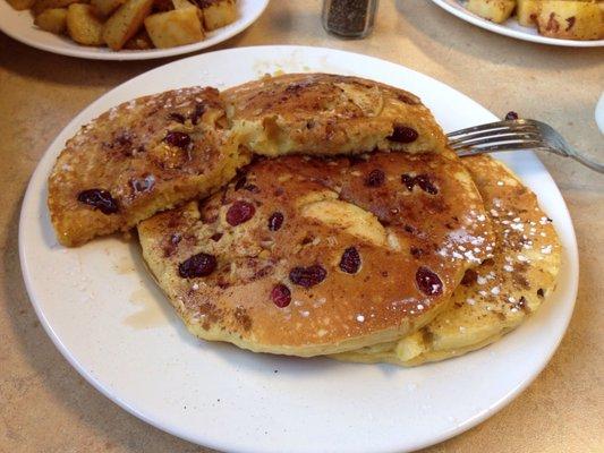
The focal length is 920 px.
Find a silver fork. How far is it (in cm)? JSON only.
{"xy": [515, 140], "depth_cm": 51.6}
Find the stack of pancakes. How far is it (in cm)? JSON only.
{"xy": [312, 219], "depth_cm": 44.2}
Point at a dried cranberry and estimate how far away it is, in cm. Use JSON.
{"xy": [99, 201], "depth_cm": 45.5}
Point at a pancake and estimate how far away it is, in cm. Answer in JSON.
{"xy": [322, 249], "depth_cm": 43.1}
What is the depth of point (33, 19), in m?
0.60
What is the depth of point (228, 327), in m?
0.42
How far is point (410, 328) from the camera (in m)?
0.41
